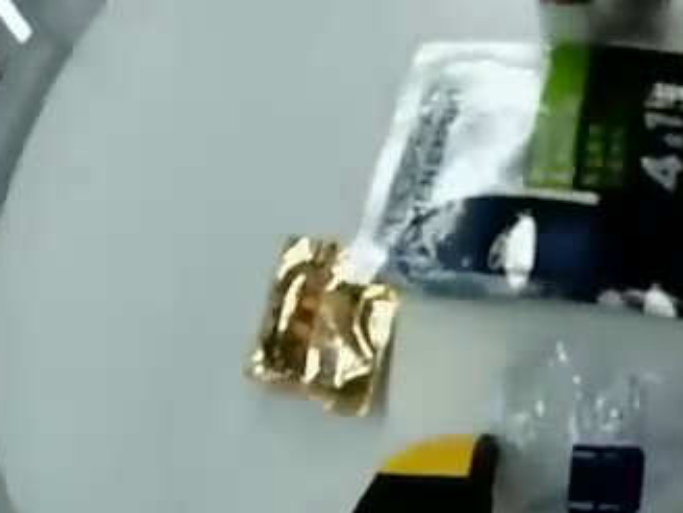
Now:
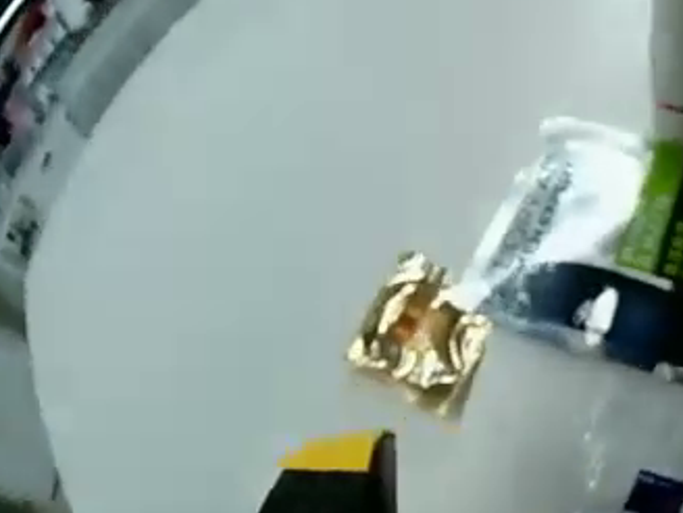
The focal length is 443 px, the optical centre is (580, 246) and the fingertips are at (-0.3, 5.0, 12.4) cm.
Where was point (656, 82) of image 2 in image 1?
out of view
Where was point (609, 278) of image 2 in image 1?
[522, 205]
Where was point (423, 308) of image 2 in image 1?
[318, 294]
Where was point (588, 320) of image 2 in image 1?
[506, 259]
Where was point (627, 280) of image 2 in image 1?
[544, 202]
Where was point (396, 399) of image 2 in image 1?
[312, 409]
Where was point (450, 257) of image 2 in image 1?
[339, 232]
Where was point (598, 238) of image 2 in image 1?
[501, 162]
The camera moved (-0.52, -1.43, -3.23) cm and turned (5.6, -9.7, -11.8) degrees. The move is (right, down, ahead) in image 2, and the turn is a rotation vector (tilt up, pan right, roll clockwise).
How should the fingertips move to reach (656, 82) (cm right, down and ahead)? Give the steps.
In image 1: out of view, so can't triangulate
Depth ~ 18.8 cm
Right of the camera ~ 3.5 cm
Down from the camera ~ -7.4 cm
From the fingertips = (right, down, depth) - fingertips = (3.5, -7.4, 18.8) - (-0.3, 5.0, 12.4) = (3.8, -12.4, 6.4) cm
Between the fingers? no
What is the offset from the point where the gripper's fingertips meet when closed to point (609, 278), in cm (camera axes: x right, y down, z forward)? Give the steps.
In image 1: (522, 205)
Lens distortion: small
Corrected for the turn = (522, 205) rotated by (-5.6, 9.7, 11.8) degrees = (602, 245)
Disparity in y = 245 - 278 = -33 px
Pixels from centre = 245 - 246 = -1 px
Depth = (focal length * move down - pixels from centre * move ahead) / disparity = (443 * (-1.43) - (-1) * (-3.23)) / (-33) = (-633.49 - 3.23) / (-33) = -636.72 / (-33) = 19.3 cm
Right of the camera = (x - centre x) * depth / focal length = (609 - 580) * 19.3 / 443 = 1.3 cm
Down from the camera = (y - centre y) * depth / focal length = (278 - 246) * 19.3 / 443 = 1.4 cm
From the fingertips = (right, down, depth) - fingertips = (1.3, 1.4, 19.3) - (-0.3, 5.0, 12.4) = (1.6, -3.6, 6.9) cm
Between the fingers? no
